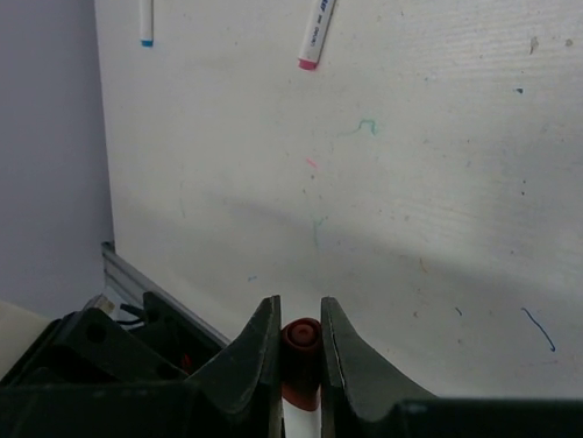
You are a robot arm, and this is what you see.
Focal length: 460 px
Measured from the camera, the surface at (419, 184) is 264 millimeters away.
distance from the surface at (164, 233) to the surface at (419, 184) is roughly 392 millimeters
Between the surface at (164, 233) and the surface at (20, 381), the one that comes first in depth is the surface at (20, 381).
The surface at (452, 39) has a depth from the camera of 235 millimeters.
